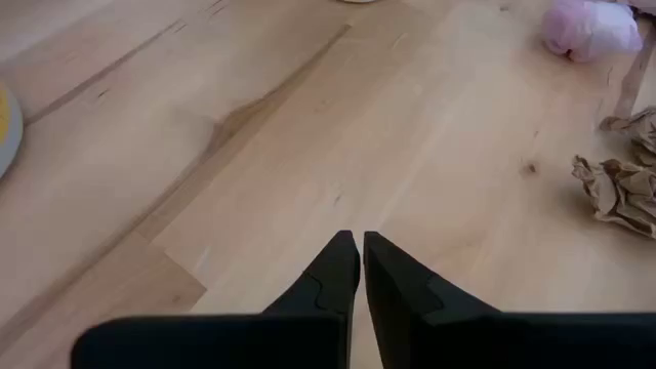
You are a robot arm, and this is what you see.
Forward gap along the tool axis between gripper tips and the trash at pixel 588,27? About 12.5 cm.
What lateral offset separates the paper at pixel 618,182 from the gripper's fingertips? 12.8 cm to the right.
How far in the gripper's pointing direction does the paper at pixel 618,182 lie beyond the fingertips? About 5.3 cm.
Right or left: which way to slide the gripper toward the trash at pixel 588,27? Right.
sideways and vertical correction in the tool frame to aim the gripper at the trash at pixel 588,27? 14.6 cm to the right, then 7.9 cm up.
